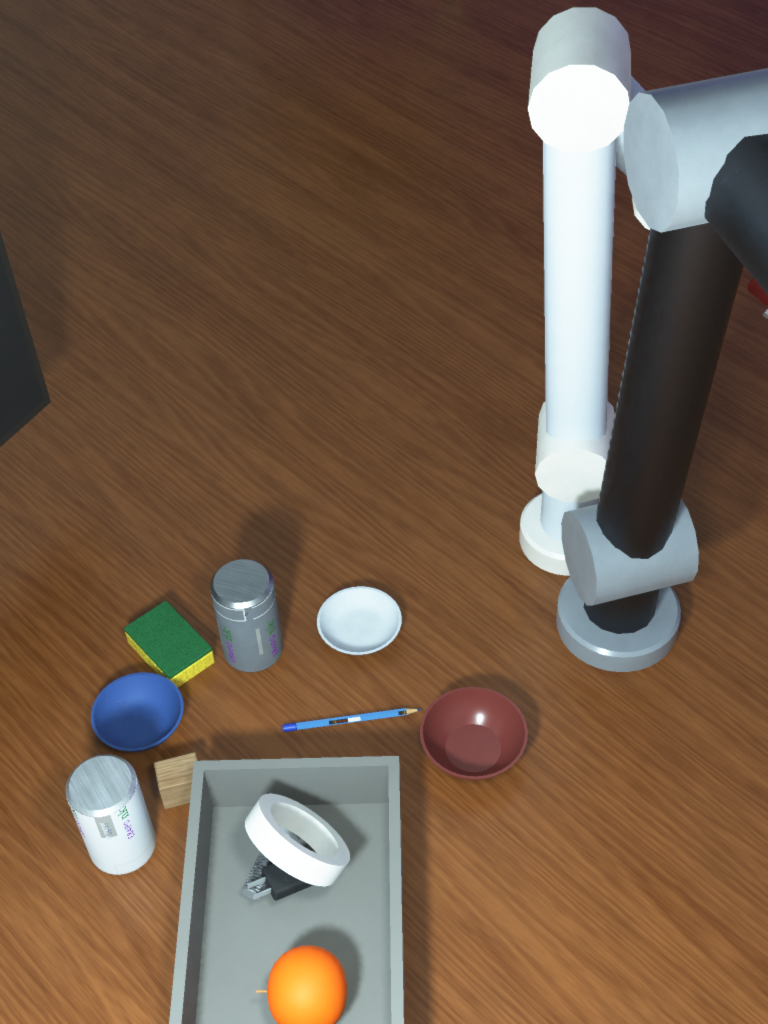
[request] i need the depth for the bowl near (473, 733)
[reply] That's 1.45 m.
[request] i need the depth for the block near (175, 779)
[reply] That's 1.38 m.
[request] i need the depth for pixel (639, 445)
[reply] That's 1.25 m.
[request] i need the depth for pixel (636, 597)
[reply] That's 1.44 m.
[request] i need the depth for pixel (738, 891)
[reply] That's 1.32 m.
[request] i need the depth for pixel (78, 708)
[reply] That's 1.49 m.
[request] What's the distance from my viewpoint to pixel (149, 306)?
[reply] About 1.92 m.
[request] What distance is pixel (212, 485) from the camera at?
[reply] 1.70 m.
